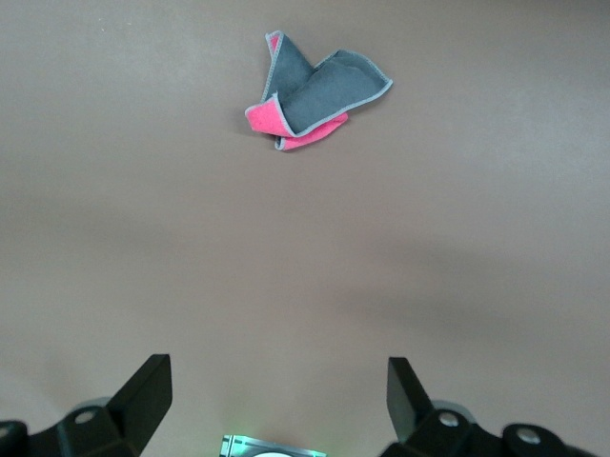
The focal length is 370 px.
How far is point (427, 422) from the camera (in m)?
0.104
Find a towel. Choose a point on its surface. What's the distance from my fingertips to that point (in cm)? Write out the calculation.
Where the fingertips would meet: pixel (283, 364), depth: about 16.4 cm
Towel: pixel (306, 104), depth: about 48.3 cm
Ahead = object depth - fingertip depth = 48.3 - 16.4 = 31.9 cm
Right of the fingertips: about 0.9 cm
Down from the fingertips: about -22.5 cm
Total distance = sqrt(ahead^2 + right^2 + down^2) = sqrt(31.9^2 + 0.9^2 + (-22.5)^2) = 39.0 cm
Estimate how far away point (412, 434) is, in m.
0.103
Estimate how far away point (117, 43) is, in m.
0.508
